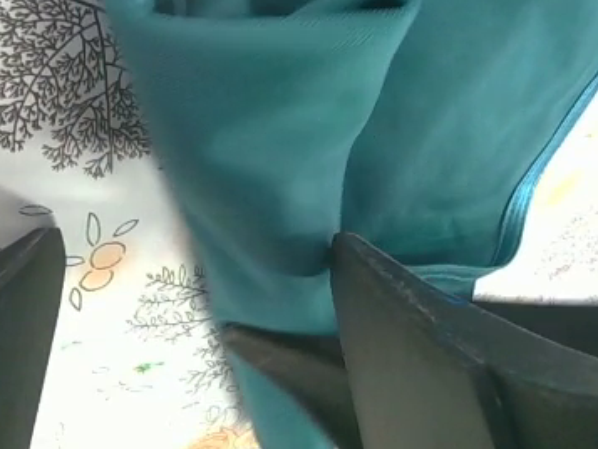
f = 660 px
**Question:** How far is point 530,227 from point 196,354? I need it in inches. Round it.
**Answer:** Approx. 7 inches

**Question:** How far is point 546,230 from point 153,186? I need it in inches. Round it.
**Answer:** Approx. 10 inches

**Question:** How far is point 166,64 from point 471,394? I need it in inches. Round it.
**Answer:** Approx. 3 inches

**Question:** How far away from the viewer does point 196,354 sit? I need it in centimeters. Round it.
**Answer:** Approx. 22 centimeters

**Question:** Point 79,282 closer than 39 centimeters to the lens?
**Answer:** Yep

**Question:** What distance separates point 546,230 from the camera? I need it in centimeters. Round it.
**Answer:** Approx. 35 centimeters

